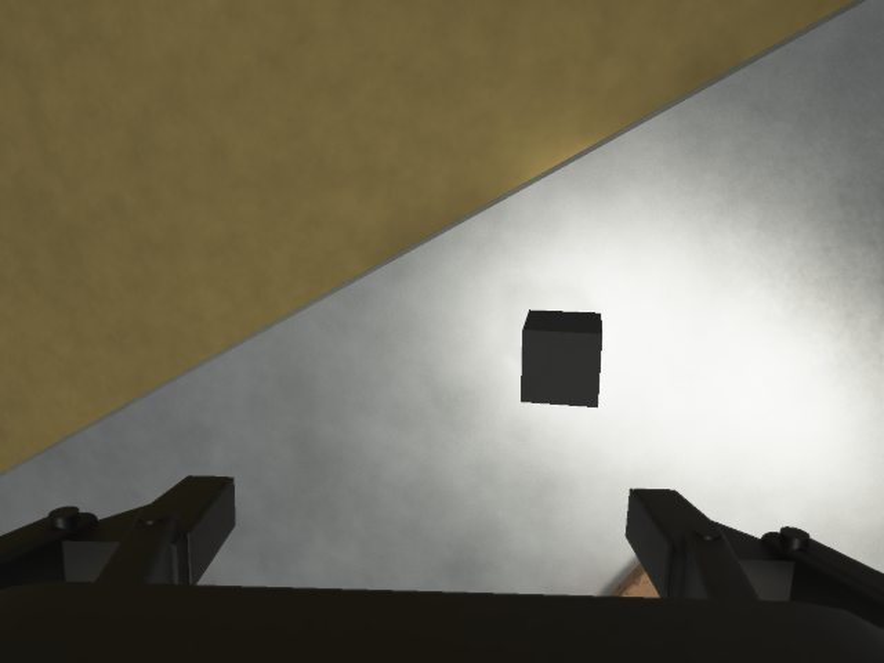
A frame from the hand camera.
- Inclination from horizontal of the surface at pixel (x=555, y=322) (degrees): 90
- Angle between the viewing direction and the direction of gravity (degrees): 21
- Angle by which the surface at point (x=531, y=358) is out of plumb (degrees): 90
